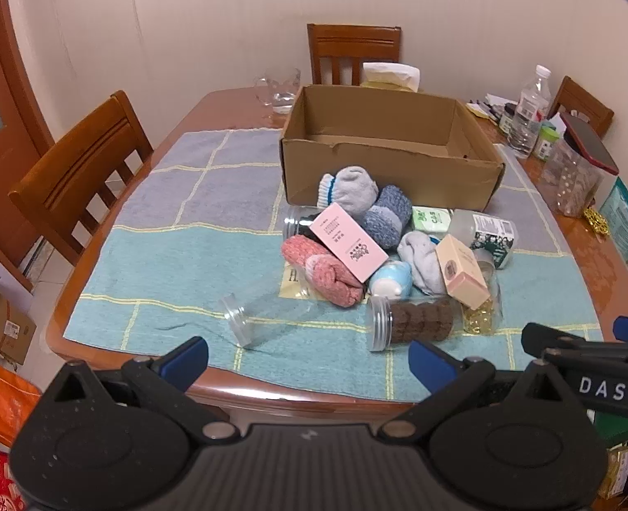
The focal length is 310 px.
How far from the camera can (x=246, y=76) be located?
1.221 m

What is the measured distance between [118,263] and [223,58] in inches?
47.19

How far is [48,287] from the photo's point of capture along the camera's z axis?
1.330 m

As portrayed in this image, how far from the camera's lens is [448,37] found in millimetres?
994

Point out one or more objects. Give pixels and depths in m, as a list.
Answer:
- open cardboard box [390, 171]: 0.364 m

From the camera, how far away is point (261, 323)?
1.031 ft

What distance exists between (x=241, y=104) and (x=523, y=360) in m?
0.782

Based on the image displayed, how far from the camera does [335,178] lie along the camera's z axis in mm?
377

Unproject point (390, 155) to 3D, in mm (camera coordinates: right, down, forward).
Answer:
(91, -119, 346)

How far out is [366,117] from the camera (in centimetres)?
52.3

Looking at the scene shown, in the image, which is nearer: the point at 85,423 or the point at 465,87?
the point at 85,423

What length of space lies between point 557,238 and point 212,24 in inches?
56.56

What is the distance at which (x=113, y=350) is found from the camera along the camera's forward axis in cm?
29.0

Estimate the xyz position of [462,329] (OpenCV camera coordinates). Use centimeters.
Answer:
(16.3, 8.0, 30.2)

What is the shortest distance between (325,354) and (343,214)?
0.461 feet

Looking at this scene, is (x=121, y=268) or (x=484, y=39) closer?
(x=121, y=268)

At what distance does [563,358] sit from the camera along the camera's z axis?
0.089 metres

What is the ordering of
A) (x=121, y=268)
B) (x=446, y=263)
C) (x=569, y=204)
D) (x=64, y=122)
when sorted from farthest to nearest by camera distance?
(x=64, y=122)
(x=569, y=204)
(x=121, y=268)
(x=446, y=263)
